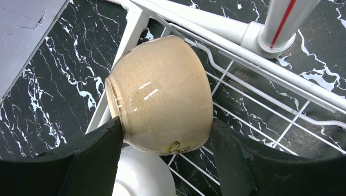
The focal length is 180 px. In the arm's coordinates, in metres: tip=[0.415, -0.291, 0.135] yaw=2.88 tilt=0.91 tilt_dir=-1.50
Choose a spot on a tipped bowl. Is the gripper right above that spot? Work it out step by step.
Tipped bowl: pixel (163, 94)
Going straight down, the gripper lands at: (167, 120)
Error right in the picture ≈ 0.011 m (measured in the arm's xy plane; from this camera angle, the point appears left of the landing spot)
Error up in the picture ≈ 0.022 m
Picture right, in the arm's axes = (cos(yaw), sin(yaw)) = (cos(2.88), sin(2.88)) = (-0.966, 0.259)
Picture up, in the arm's axes = (-sin(yaw), cos(yaw)) = (-0.259, -0.966)
Move = error right * picture right + error up * picture up = 0.011 * (-0.966, 0.259) + 0.022 * (-0.259, -0.966) = (-0.016, -0.018) m
Goal = tip + move = (0.415, -0.291) + (-0.016, -0.018) = (0.399, -0.309) m
Distance to move = sqrt((-0.016)^2 + (-0.018)^2) = 0.024 m
Lined up (within 0.02 m)? 0.024 >= 0.02, so no
